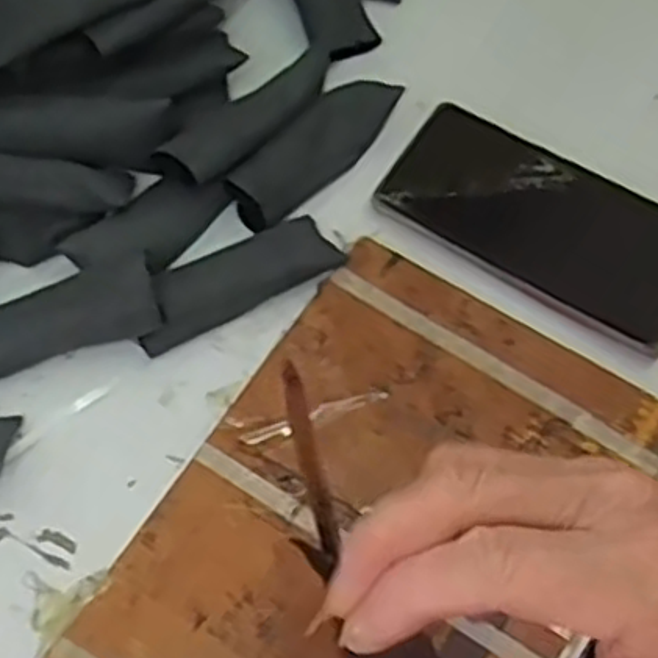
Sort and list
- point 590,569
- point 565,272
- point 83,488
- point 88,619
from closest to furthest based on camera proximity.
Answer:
point 590,569
point 88,619
point 83,488
point 565,272

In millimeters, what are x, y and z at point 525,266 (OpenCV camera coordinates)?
(134, -42, 639)

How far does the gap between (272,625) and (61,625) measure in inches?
3.49

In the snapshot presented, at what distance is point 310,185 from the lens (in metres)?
0.473

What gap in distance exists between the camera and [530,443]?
0.417 metres

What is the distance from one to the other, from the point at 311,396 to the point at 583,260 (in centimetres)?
26.7

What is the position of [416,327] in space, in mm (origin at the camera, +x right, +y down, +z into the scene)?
(41, 0, 443)

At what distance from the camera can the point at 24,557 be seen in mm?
408

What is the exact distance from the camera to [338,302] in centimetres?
44.8

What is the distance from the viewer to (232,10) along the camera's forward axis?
557 mm

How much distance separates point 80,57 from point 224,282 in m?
0.134

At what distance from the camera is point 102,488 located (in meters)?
0.423

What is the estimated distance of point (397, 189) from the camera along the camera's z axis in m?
0.648

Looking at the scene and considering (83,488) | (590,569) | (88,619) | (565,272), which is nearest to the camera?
(590,569)

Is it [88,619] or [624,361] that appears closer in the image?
[88,619]

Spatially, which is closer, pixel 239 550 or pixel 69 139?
pixel 239 550

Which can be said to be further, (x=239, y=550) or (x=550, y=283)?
(x=550, y=283)

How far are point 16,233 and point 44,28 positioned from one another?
0.099m

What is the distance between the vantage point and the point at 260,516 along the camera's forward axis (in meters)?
0.402

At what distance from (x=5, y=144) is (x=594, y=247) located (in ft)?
1.191

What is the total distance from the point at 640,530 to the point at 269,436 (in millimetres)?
232

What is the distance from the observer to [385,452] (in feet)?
1.360

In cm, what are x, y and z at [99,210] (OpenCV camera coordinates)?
(-11.1, -5.7, 45.9)
